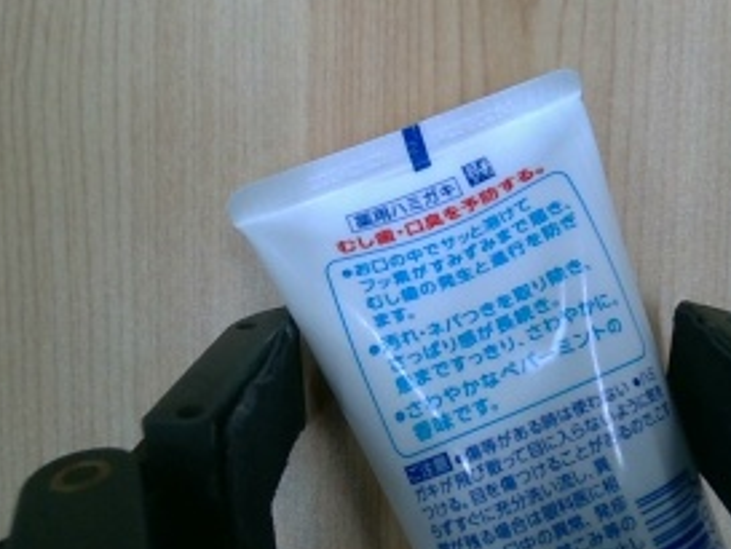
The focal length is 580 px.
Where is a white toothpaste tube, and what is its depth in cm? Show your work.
Pixel: (475, 311)
Edges: (359, 439), (654, 344)
Apparent size = √((654 − 359)² + (439 − 344)²) = 310 px
Physical size ≈ 4.2 cm
Distance from the camera = focal length × physical size ÷ apparent size = 580 × 4.2 ÷ 310 = 7.9 cm
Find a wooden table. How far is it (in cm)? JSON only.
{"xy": [73, 140], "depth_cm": 10.3}
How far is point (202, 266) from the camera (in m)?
0.10
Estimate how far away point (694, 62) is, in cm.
10.6
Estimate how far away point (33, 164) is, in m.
0.10
